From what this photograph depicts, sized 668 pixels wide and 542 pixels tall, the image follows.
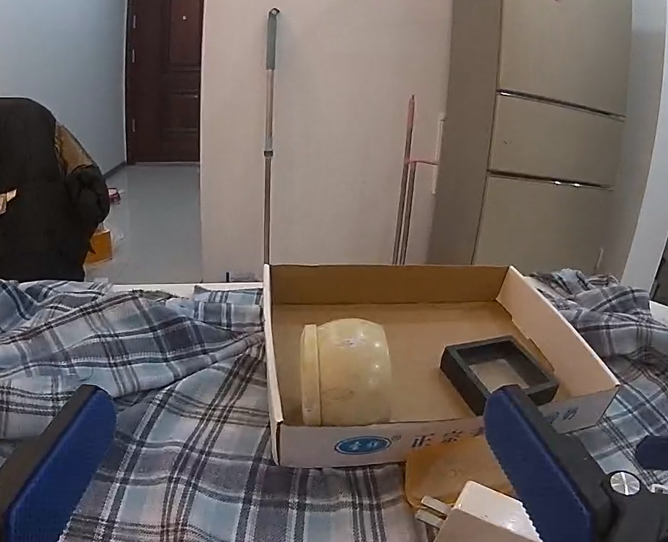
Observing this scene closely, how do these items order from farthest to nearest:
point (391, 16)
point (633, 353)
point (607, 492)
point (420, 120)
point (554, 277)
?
point (420, 120)
point (391, 16)
point (554, 277)
point (633, 353)
point (607, 492)

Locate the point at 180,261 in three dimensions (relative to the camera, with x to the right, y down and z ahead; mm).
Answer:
(-769, -47, 2143)

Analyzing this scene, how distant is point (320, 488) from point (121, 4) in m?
4.46

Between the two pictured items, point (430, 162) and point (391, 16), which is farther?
point (430, 162)

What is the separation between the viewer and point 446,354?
325 millimetres

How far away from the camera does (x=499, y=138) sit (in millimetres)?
1223

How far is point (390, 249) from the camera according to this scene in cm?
183.4

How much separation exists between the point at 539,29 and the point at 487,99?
285mm

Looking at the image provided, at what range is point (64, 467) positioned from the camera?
0.244 ft

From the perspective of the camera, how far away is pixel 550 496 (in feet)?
0.24

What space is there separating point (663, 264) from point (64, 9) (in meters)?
3.87

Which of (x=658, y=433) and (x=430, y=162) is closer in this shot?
(x=658, y=433)

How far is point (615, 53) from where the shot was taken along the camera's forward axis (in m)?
1.11

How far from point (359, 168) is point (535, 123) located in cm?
71.0

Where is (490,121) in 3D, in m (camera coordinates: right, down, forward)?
(0.477, -0.444, 1.230)

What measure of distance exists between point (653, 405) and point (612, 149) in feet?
4.22

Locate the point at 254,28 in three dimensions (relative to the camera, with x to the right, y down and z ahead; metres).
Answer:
(-0.280, -0.888, 1.436)

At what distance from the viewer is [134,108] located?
3.83 metres

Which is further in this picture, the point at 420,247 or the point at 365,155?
the point at 420,247

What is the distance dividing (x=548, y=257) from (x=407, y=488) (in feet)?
4.58

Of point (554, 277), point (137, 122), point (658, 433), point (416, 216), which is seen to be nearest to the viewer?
point (658, 433)

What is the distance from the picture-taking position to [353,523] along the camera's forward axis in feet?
0.67

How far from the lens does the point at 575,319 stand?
1.244 feet
